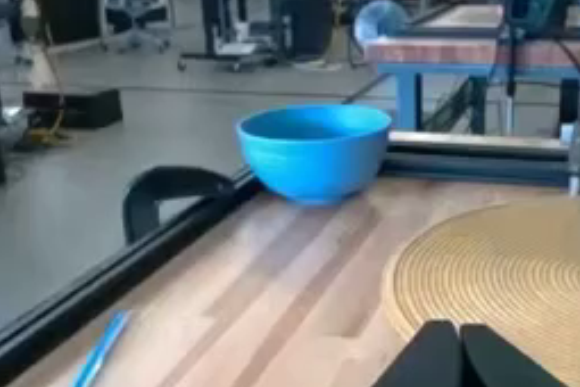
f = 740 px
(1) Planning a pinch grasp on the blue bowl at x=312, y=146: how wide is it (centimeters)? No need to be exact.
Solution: I'd put it at 13 centimeters.
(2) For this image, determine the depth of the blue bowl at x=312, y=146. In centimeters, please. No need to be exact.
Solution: I'd estimate 67 centimeters.
